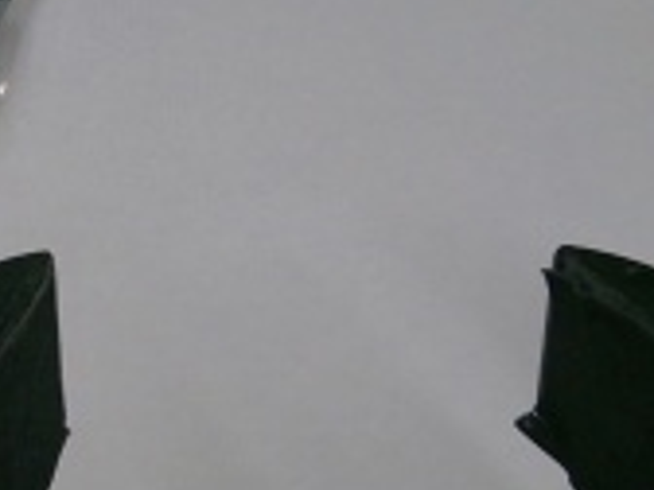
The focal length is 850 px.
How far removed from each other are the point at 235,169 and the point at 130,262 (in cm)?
5.9

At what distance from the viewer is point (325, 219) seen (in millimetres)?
302

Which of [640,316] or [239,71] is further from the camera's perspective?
[239,71]

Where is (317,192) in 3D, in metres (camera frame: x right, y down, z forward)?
(-0.005, -0.019, 0.312)

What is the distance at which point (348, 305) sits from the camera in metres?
0.278

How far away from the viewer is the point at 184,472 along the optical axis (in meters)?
0.231

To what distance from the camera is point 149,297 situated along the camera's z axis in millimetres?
271

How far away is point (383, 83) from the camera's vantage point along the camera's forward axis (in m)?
0.360

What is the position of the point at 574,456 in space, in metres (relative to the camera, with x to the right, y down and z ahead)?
(0.027, 0.023, 0.096)

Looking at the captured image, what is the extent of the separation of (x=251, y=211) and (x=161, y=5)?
0.140 metres

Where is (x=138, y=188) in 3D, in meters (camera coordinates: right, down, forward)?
(-0.070, -0.021, 0.305)

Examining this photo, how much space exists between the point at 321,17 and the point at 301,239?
0.141 meters

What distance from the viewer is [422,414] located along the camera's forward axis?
25.2cm

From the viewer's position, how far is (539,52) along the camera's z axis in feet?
1.264

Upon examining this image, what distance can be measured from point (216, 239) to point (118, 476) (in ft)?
0.307

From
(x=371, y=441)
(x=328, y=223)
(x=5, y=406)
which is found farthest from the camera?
(x=328, y=223)

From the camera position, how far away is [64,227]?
28.8cm

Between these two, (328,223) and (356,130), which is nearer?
(328,223)

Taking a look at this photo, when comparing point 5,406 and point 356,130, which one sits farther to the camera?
point 356,130

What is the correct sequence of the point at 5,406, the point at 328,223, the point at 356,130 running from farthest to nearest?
the point at 356,130 → the point at 328,223 → the point at 5,406

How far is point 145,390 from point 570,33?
0.861 ft

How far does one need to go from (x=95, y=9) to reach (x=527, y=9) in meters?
0.201

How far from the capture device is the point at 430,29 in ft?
1.285
